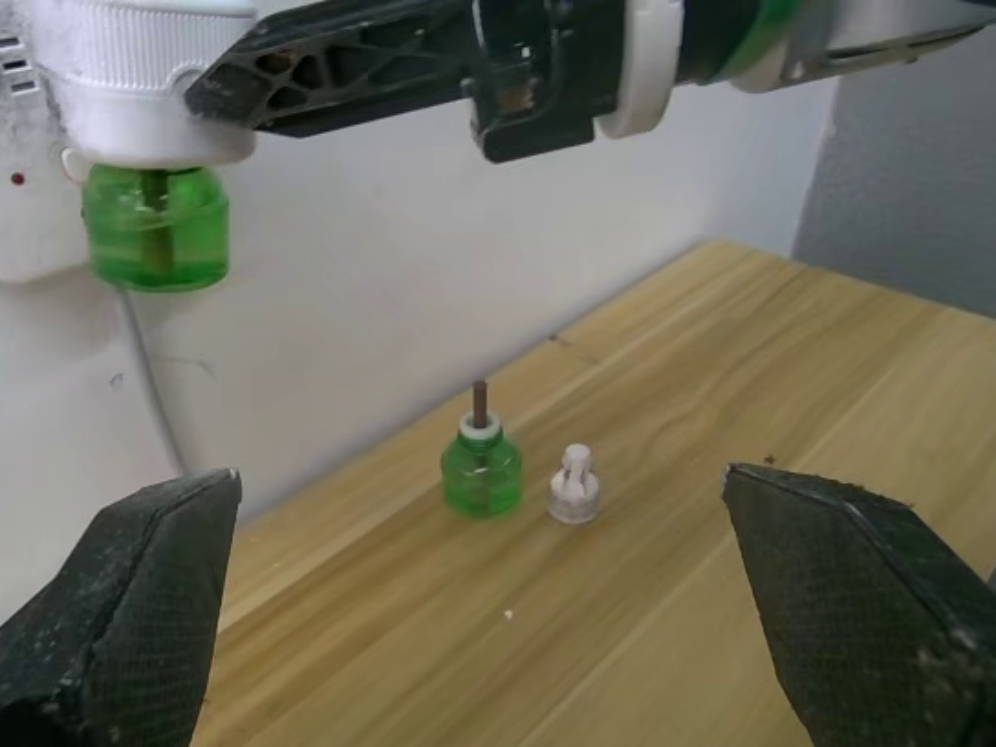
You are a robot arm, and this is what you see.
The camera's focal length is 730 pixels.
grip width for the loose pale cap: 0.025 meters
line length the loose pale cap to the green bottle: 0.242 meters
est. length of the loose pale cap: 0.042 meters
